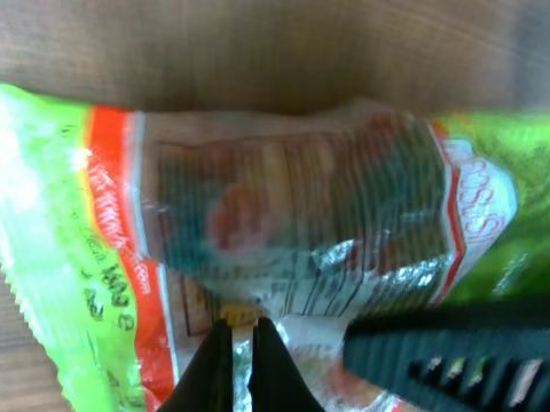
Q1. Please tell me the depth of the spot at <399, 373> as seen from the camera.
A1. 98 mm

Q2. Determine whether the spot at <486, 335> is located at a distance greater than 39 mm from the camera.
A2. yes

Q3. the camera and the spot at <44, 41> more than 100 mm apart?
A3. no

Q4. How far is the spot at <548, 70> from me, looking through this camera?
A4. 161 mm

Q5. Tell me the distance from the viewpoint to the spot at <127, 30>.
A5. 78 mm

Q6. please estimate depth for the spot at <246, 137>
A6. 92 mm

